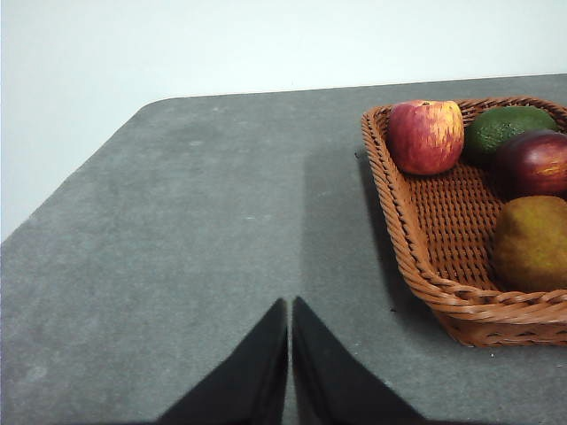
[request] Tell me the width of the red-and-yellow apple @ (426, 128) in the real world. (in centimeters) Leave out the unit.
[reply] 7
